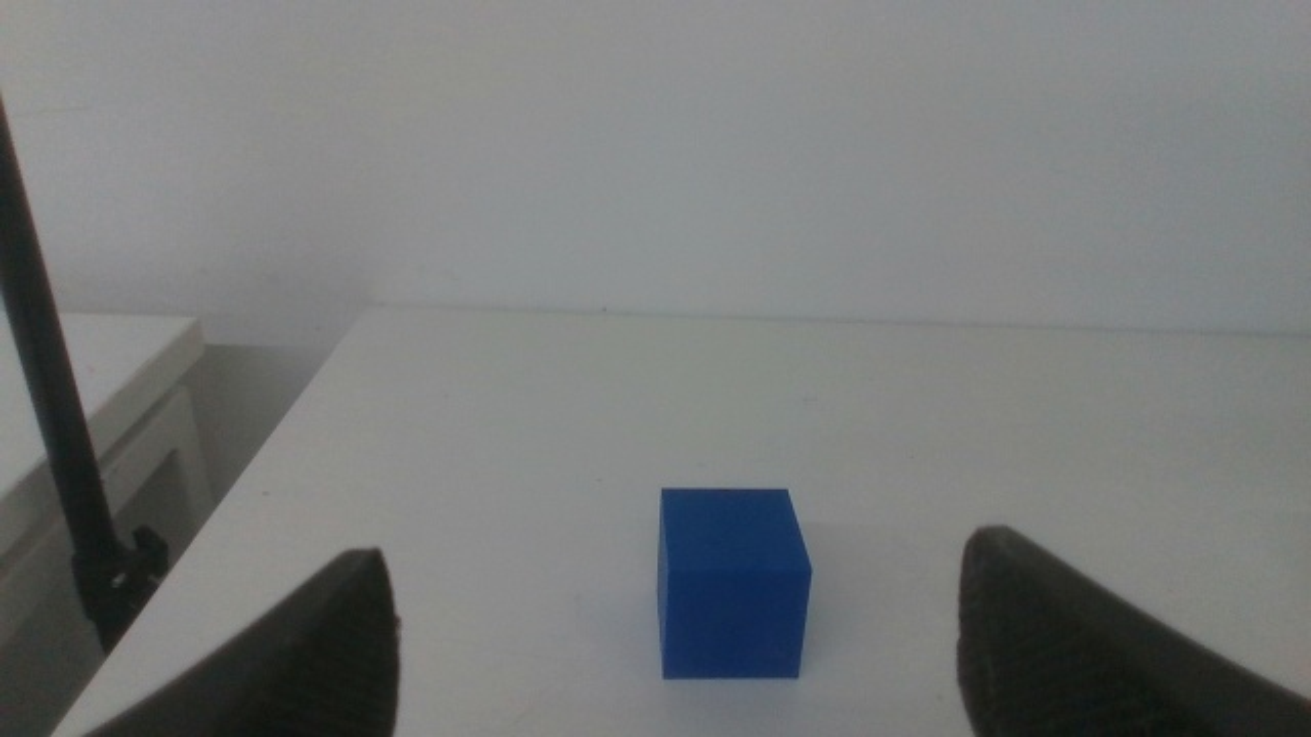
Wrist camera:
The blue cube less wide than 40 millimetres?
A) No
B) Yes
A
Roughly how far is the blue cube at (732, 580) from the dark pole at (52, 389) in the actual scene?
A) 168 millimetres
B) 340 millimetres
B
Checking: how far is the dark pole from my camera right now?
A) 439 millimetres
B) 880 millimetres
A
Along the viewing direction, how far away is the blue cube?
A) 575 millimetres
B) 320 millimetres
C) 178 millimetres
B
